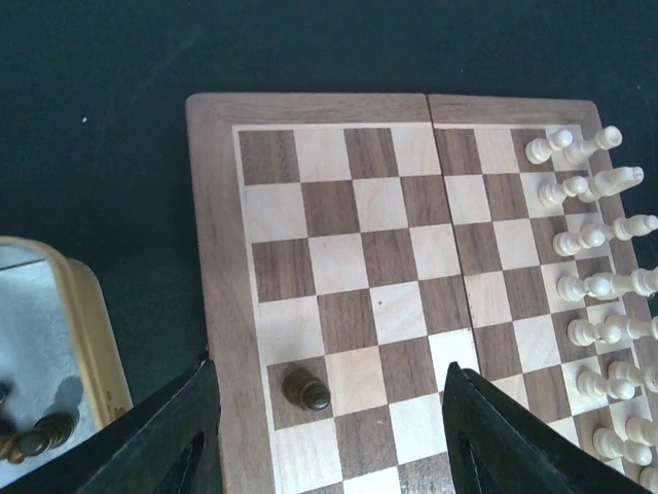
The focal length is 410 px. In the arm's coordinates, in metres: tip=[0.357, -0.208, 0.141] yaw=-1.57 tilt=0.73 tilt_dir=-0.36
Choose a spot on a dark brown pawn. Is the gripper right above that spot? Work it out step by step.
Dark brown pawn: at (304, 390)
Where the gripper would land: (268, 365)
Gap right in the image ≈ 0.010 m
Gap up in the image ≈ -0.008 m
Image right, in the arm's axes = (cos(yaw), sin(yaw)) = (cos(-1.57), sin(-1.57)) = (0.001, -1.000)
Image up, in the arm's axes = (-sin(yaw), cos(yaw)) = (1.000, 0.001)
Move = gap right × image right + gap up × image up = 0.010 × (0.001, -1.000) + (-0.008) × (1.000, 0.001) = (-0.008, -0.010) m
New position = tip + move = (0.357, -0.208) + (-0.008, -0.010) = (0.349, -0.218) m
Length of the move = √((-0.008)² + (-0.010)²) = 0.013 m
Lined up (within 0.02 m)? 0.013 < 0.02, so yes
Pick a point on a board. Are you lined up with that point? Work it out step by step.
Board: at (375, 228)
Where the gripper would land: (268, 365)
Gap right in the image ≈ 0.056 m
Gap up in the image ≈ 0.074 m
Image right, in the arm's axes = (cos(yaw), sin(yaw)) = (cos(-1.57), sin(-1.57)) = (0.001, -1.000)
Image up, in the arm's axes = (-sin(yaw), cos(yaw)) = (1.000, 0.001)
Move = gap right × image right + gap up × image up = 0.056 × (0.001, -1.000) + 0.074 × (1.000, 0.001) = (0.074, -0.056) m
New position = tip + move = (0.357, -0.208) + (0.074, -0.056) = (0.431, -0.264) m
Length of the move = √(0.074² + (-0.056)²) = 0.093 m
Lined up (within 0.02 m)? 0.093 ≥ 0.02, so no
